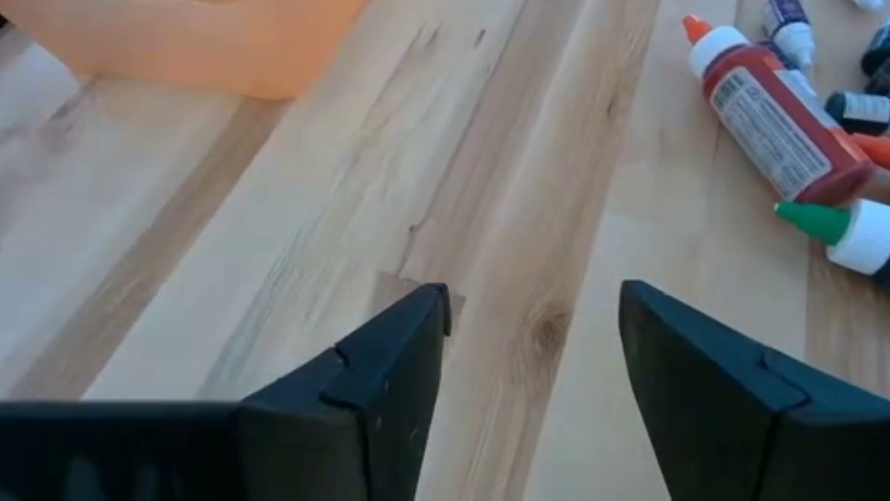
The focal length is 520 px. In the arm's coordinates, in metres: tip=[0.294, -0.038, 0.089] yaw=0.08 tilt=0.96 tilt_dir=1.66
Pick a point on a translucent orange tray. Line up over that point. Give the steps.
Translucent orange tray: pixel (230, 20)
Spot straight below the gripper: (520, 424)
Offset right in the picture ≈ -0.127 m
Offset up in the picture ≈ 0.161 m
Picture right, in the arm's axes = (cos(yaw), sin(yaw)) = (cos(0.08), sin(0.08)) = (0.997, 0.080)
Picture up, in the arm's axes = (-sin(yaw), cos(yaw)) = (-0.080, 0.997)
Move = offset right * picture right + offset up * picture up = -0.127 * (0.997, 0.080) + 0.161 * (-0.080, 0.997) = (-0.139, 0.150) m
Target = tip + move = (0.294, -0.038) + (-0.139, 0.150) = (0.155, 0.112) m
Distance to move = sqrt((-0.139)^2 + 0.150^2) = 0.205 m
Lined up already (within 0.02 m)? 0.205 >= 0.02, so no
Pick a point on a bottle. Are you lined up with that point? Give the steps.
Bottle: pixel (807, 156)
Spot straight below the gripper: (520, 424)
Offset right in the picture ≈ 0.118 m
Offset up in the picture ≈ 0.092 m
Picture right, in the arm's axes = (cos(yaw), sin(yaw)) = (cos(0.08), sin(0.08)) = (0.997, 0.080)
Picture up, in the arm's axes = (-sin(yaw), cos(yaw)) = (-0.080, 0.997)
Move = offset right * picture right + offset up * picture up = 0.118 * (0.997, 0.080) + 0.092 * (-0.080, 0.997) = (0.110, 0.101) m
Target = tip + move = (0.294, -0.038) + (0.110, 0.101) = (0.404, 0.063) m
Distance to move = sqrt(0.110^2 + 0.101^2) = 0.149 m
Lined up (within 0.02 m)? 0.149 >= 0.02, so no
